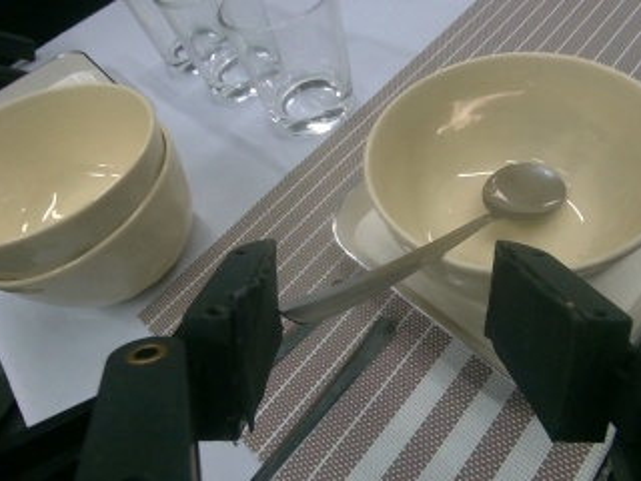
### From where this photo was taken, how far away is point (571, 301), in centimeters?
Point (571, 301) sits about 7.1 cm away.

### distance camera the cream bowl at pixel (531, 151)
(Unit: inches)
Estimated at 8.6 in.

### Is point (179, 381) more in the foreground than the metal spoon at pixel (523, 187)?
yes

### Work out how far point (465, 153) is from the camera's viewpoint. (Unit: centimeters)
I'd estimate 22.7 cm.

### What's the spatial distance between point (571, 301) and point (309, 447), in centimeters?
About 15.4 cm.

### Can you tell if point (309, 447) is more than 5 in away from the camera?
yes

